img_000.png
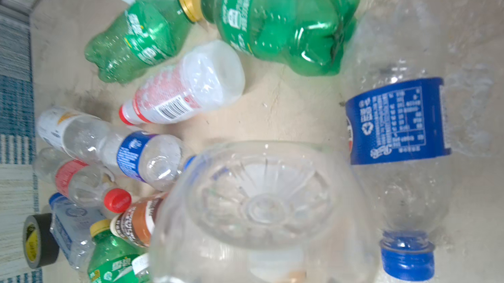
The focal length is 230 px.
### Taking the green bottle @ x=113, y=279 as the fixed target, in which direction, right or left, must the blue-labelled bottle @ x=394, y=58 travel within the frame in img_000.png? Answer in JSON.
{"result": "left"}

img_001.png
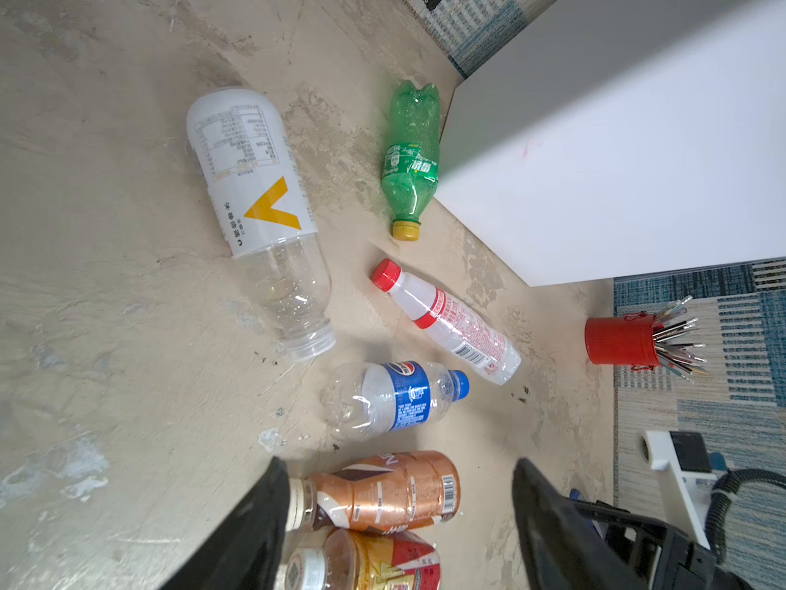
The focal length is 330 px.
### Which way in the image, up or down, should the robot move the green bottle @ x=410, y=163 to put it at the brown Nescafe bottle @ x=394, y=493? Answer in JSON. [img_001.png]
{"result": "down"}

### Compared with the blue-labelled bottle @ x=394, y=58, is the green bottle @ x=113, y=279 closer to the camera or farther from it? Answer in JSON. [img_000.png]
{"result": "farther"}

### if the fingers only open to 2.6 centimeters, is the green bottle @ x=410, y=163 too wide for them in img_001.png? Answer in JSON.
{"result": true}

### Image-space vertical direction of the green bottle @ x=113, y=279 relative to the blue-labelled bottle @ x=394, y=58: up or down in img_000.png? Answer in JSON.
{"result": "down"}

